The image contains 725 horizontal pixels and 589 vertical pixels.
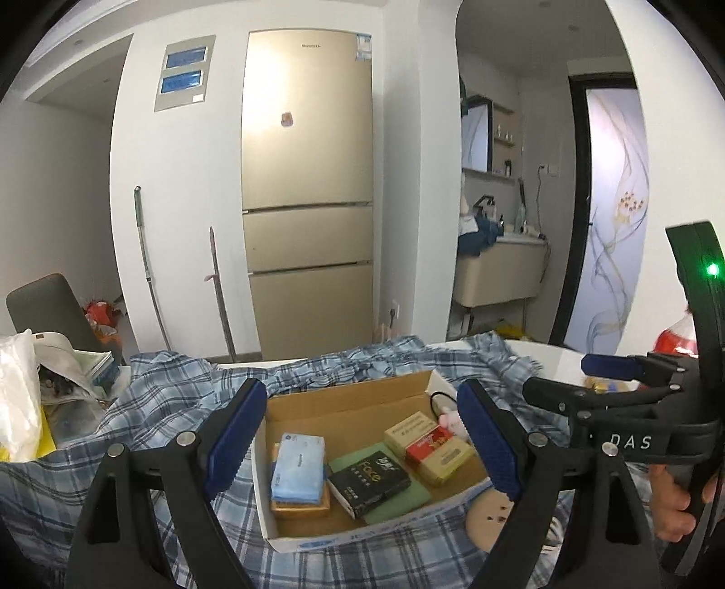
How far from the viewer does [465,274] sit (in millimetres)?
1487

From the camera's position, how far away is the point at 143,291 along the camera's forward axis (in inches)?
51.49

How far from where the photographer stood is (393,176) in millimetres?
1422

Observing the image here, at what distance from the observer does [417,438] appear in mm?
274

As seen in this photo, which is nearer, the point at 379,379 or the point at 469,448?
the point at 469,448

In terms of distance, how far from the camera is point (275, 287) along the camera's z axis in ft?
3.56

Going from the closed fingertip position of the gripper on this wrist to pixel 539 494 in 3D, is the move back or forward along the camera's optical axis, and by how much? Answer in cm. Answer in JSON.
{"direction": "back", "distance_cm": 8.2}

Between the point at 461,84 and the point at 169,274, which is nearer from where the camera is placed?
the point at 461,84

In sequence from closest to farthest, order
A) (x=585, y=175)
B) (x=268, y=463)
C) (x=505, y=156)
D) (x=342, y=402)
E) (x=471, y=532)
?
1. (x=471, y=532)
2. (x=268, y=463)
3. (x=342, y=402)
4. (x=585, y=175)
5. (x=505, y=156)

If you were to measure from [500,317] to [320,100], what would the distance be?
2.17 meters

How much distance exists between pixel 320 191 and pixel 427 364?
82.5 cm

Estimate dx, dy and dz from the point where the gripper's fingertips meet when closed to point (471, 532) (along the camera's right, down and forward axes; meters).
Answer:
(0.094, 0.161, 0.036)

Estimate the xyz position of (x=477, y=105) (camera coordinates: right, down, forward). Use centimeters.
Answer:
(86.9, -151.9, 157.4)

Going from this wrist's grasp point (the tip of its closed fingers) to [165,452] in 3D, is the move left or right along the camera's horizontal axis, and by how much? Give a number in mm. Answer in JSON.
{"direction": "left", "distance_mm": 60}

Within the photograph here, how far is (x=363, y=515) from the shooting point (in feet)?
0.63

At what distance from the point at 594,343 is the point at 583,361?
191.9 centimetres

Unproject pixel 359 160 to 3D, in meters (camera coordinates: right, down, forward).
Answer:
(-0.014, -0.573, 0.996)

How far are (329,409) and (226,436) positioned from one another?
0.905 feet

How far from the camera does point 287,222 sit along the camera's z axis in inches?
39.66

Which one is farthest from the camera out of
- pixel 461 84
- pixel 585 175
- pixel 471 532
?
pixel 585 175

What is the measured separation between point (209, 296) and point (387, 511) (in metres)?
1.59

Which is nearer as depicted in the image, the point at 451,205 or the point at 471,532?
the point at 471,532

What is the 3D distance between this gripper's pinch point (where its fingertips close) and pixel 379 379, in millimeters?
226

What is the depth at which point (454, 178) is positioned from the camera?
1224 millimetres

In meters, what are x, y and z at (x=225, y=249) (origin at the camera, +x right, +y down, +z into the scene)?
(-0.770, -0.314, 1.413)

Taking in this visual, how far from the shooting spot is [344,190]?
102.7 centimetres

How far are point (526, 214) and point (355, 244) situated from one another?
160.0 cm
